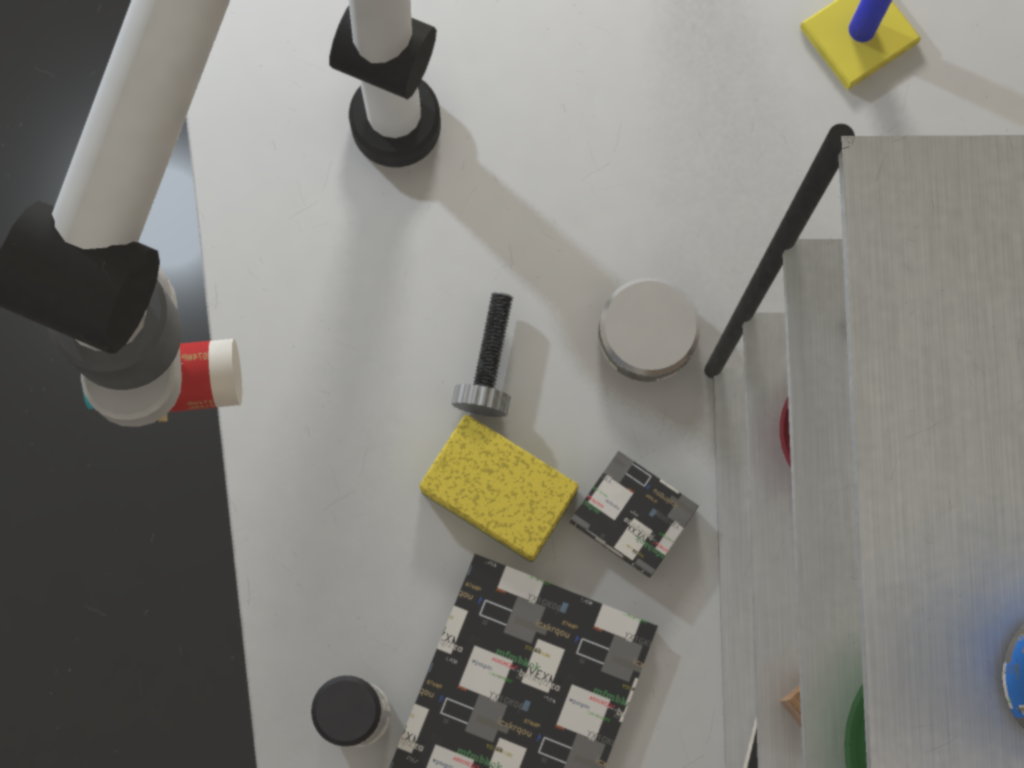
Prompt: Please report the distance between the lens and the box at (634,514). (Unit: meters) Digits only.
Response: 1.50

Prompt: What's the depth to the bolt at (488,365)? (Unit: meters) Digits only.
Response: 1.52

Prompt: I'm wondering how far the box at (634,514) is from the sponge at (498,488). (Unit: meters) Digits only.
Response: 0.11

